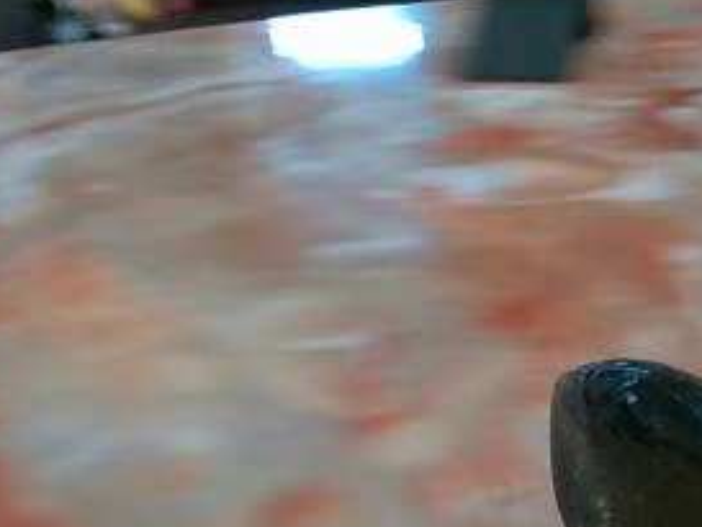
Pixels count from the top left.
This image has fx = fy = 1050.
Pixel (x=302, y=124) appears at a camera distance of 23.6 inches.
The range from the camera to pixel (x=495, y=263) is 16.6 inches.
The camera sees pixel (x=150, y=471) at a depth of 12.0 inches.
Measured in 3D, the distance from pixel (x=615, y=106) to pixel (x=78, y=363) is 13.6 inches.
